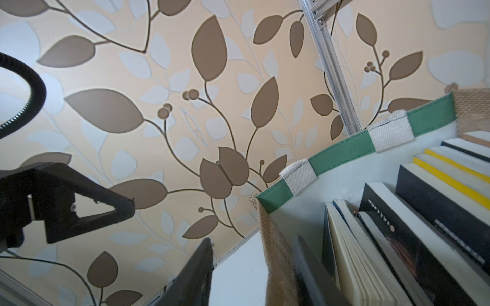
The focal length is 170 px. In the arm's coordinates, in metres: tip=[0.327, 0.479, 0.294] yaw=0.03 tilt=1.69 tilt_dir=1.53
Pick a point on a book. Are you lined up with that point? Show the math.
Book: at (451, 284)
Where the gripper would land if it went straight down: (267, 272)
Gap right in the picture ≈ 0.096 m
Gap up in the picture ≈ 0.010 m (measured in the arm's xy plane; from this camera angle, the point appears below the landing spot)
Picture right, in the arm's axes = (cos(yaw), sin(yaw)) = (cos(0.03), sin(0.03)) = (1.000, 0.030)
Picture up, in the arm's axes = (-sin(yaw), cos(yaw)) = (-0.030, 1.000)
Move = gap right × picture right + gap up × picture up = 0.096 × (1.000, 0.030) + 0.010 × (-0.030, 1.000) = (0.096, 0.013) m
New position = tip + move = (0.327, 0.479) + (0.096, 0.013) = (0.423, 0.492) m
Length of the move = √(0.096² + 0.013²) = 0.097 m
Lined up (within 0.02 m)? 0.097 ≥ 0.02, so no
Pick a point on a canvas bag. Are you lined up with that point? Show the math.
Canvas bag: at (366, 157)
Where the gripper would land if it went straight down: (267, 272)
Gap right in the picture ≈ 0.121 m
Gap up in the picture ≈ 0.117 m
Picture right, in the arm's axes = (cos(yaw), sin(yaw)) = (cos(0.03), sin(0.03)) = (1.000, 0.030)
Picture up, in the arm's axes = (-sin(yaw), cos(yaw)) = (-0.030, 1.000)
Move = gap right × picture right + gap up × picture up = 0.121 × (1.000, 0.030) + 0.117 × (-0.030, 1.000) = (0.117, 0.121) m
New position = tip + move = (0.327, 0.479) + (0.117, 0.121) = (0.444, 0.600) m
Length of the move = √(0.117² + 0.121²) = 0.168 m
Lined up (within 0.02 m)? 0.168 ≥ 0.02, so no
